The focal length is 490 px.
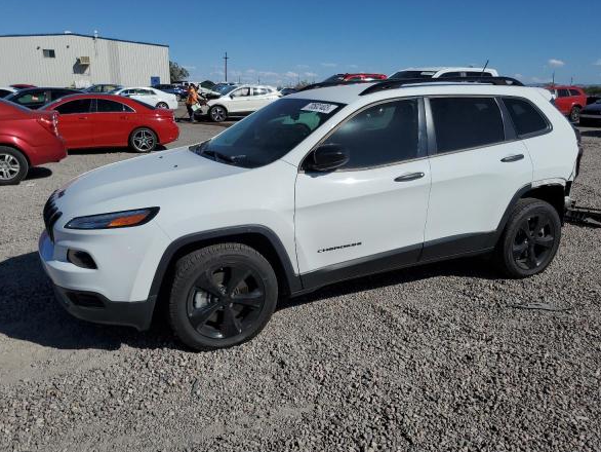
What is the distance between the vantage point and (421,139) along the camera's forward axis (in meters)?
3.72

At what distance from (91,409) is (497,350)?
255 cm

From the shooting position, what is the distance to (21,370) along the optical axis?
123 inches

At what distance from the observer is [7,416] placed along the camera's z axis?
2693 millimetres

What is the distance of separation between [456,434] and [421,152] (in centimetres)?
200

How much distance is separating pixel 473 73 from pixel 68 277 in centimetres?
1396

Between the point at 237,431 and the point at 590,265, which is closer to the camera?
the point at 237,431

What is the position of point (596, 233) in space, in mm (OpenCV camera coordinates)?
(3448, 89, 5659)

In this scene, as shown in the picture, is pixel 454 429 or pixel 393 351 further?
pixel 393 351

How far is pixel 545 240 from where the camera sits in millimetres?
4398

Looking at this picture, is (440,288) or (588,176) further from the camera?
(588,176)

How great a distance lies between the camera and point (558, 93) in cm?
2249

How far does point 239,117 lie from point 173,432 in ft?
72.4

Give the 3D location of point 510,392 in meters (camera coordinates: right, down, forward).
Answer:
(1.22, 0.97, 2.85)

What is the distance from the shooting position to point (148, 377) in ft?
10.00

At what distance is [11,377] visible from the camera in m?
3.04

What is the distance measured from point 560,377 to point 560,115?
258 cm

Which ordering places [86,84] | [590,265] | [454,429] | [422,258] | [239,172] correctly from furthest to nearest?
[86,84] > [590,265] > [422,258] > [239,172] > [454,429]

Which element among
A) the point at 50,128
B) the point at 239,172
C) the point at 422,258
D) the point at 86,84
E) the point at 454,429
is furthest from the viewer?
the point at 86,84

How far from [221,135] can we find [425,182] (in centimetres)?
183

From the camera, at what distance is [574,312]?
3.80 meters

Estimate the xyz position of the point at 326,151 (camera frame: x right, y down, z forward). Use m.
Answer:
(0.17, -0.49, 3.23)

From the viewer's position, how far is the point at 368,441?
2.49m
